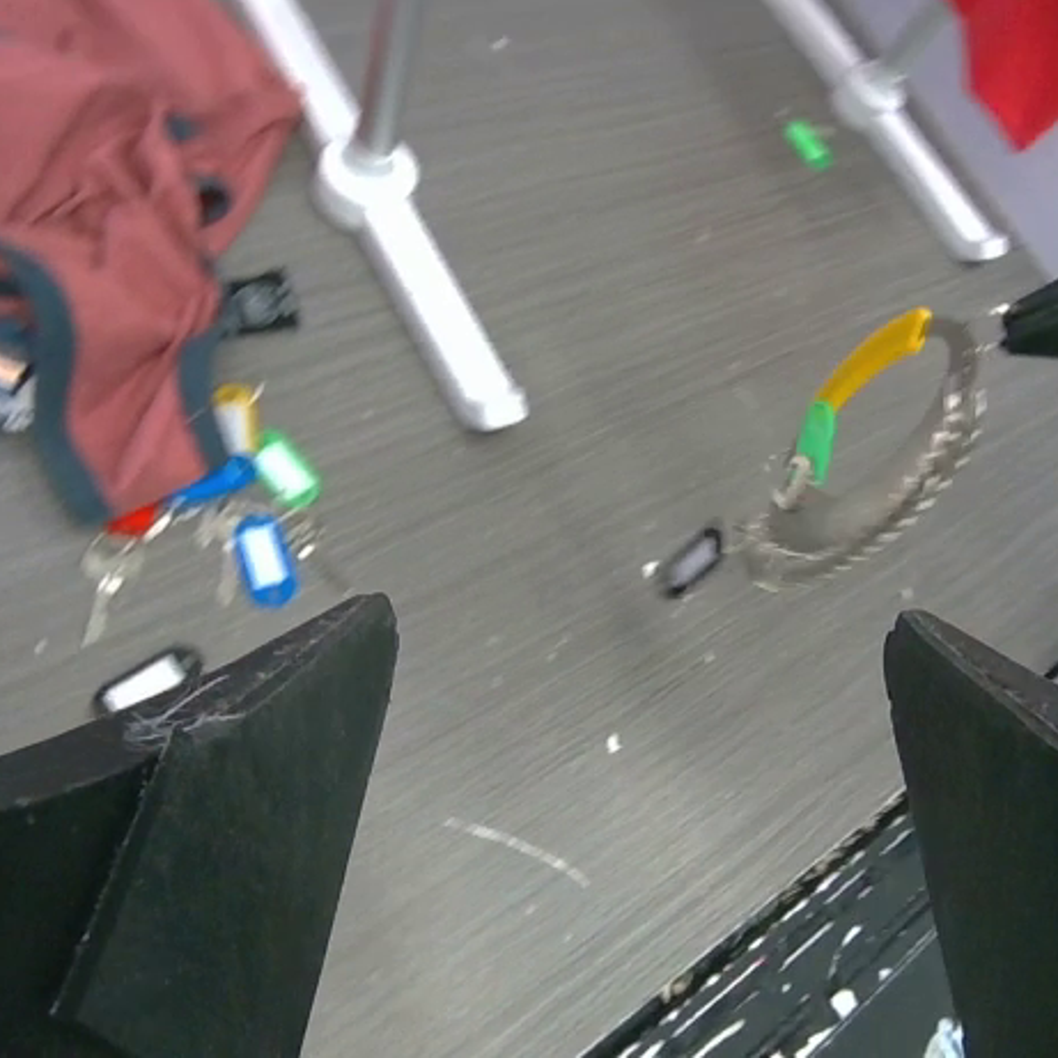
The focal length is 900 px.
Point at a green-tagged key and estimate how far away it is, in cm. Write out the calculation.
Pixel: (285, 471)
Opposite edges: (260, 439), (309, 505)
Span in the image = √((309 − 260)² + (505 − 439)²) = 82 px
Physical span ≈ 4.5 cm
Depth = focal length × physical span / span in the image = 900 × 4.5 / 82 = 49.4 cm
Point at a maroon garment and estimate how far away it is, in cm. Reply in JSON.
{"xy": [106, 127], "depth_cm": 46.0}
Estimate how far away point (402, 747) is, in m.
0.444
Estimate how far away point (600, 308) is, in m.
0.603
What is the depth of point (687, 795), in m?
0.489
